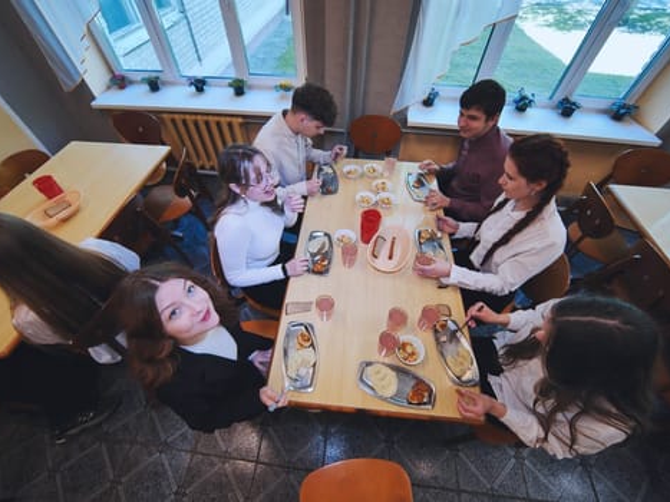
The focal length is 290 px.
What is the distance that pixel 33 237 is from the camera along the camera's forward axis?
1.13 metres

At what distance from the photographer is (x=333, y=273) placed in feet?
5.26

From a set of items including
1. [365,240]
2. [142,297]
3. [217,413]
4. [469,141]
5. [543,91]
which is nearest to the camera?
[142,297]

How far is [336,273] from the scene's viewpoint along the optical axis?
1604 millimetres

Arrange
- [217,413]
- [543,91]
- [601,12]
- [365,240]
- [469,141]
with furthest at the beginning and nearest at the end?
[543,91], [601,12], [469,141], [365,240], [217,413]

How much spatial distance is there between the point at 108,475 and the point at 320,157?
2.52 m

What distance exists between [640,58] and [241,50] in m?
3.99

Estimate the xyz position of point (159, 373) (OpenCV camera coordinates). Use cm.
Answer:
(-67, 47, 114)

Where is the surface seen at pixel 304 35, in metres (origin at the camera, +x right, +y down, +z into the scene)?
(-0.27, -1.99, 2.71)

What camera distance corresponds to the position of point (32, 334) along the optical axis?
138cm

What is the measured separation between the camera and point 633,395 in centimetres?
97

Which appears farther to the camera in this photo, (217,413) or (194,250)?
(194,250)

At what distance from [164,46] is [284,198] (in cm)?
263

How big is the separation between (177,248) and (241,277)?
125 cm

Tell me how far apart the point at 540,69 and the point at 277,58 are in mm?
2831

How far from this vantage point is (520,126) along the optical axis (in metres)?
2.88

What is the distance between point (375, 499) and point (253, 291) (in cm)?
123

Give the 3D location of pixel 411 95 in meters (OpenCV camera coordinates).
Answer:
(0.73, -1.49, 2.78)

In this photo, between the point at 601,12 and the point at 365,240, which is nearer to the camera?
the point at 365,240

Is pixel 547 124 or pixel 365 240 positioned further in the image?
pixel 547 124

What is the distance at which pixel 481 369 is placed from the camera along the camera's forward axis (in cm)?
157

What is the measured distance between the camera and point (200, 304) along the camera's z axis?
1.16 m

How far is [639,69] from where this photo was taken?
9.28 ft
